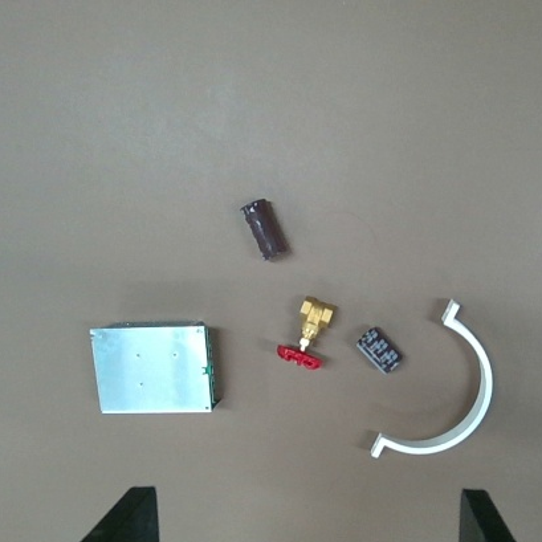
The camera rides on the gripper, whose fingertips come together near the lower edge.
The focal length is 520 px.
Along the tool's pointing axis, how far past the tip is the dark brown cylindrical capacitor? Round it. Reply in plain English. Measured along the approach axis, the fingertips are short of the dark brown cylindrical capacitor by 0.39 metres.
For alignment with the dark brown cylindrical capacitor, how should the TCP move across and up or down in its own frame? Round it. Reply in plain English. To aim the arm at the dark brown cylindrical capacitor, jog it 0.08 metres to the left and 0.15 metres up.
